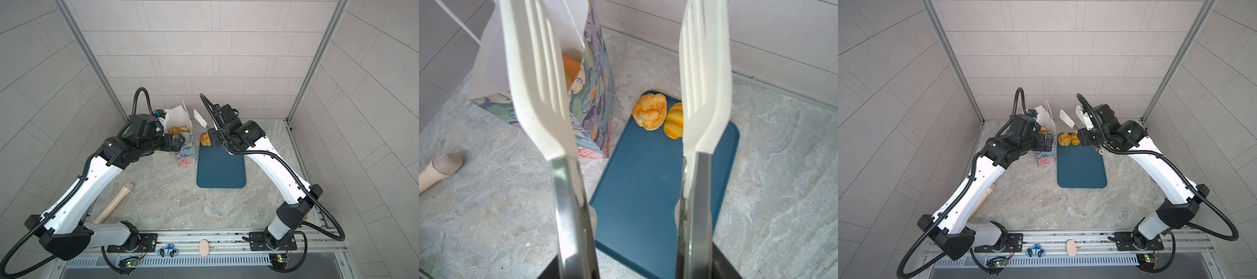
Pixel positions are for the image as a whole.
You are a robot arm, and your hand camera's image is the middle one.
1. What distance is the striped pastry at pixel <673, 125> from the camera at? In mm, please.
Around 415 millimeters.
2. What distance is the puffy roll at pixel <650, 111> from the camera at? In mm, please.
Around 414 millimeters.
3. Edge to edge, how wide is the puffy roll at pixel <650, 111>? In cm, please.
Around 8.3 centimeters across.
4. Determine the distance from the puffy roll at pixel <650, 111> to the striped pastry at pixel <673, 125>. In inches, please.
Straight line: 2.5 inches.
